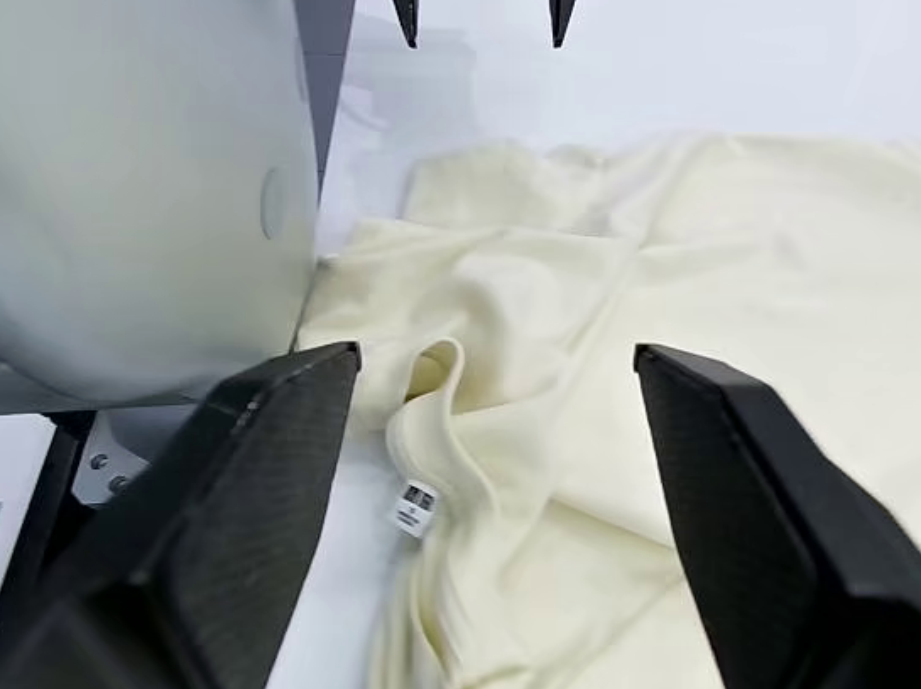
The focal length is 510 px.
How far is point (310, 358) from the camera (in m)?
0.088
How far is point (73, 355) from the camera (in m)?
0.106
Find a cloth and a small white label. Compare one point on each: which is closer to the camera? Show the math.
Cloth: pixel (854, 276), depth ~ 27.7 cm
Small white label: pixel (414, 509), depth ~ 19.0 cm
Depths: 19.0 < 27.7
Answer: small white label
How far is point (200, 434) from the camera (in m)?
0.064
